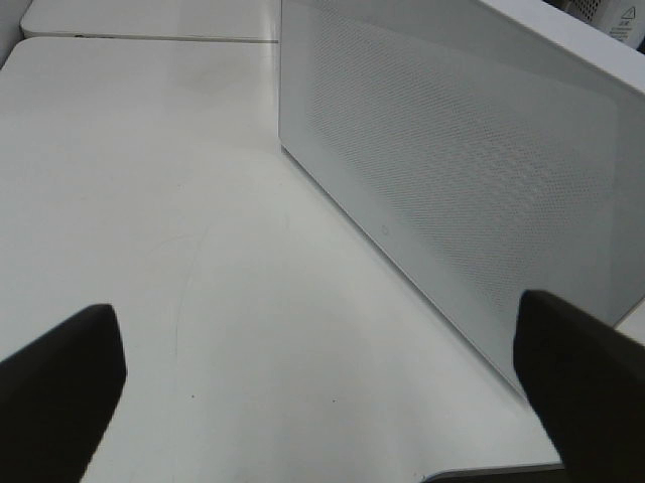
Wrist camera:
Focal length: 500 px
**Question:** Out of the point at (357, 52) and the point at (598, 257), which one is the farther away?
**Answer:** The point at (357, 52) is further away.

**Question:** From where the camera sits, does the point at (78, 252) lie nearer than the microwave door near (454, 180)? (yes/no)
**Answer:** No

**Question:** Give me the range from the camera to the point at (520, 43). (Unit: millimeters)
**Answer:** Roughly 256 millimetres.

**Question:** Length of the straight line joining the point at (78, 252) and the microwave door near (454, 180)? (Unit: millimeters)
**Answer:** Approximately 336 millimetres.

